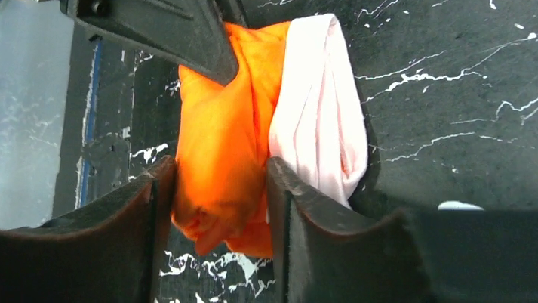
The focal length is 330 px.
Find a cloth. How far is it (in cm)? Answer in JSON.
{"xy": [235, 118], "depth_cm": 13.7}
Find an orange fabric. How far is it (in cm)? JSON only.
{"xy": [219, 205], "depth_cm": 12.5}
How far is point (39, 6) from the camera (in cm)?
50.3
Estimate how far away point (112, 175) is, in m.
0.27
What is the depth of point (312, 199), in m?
0.09
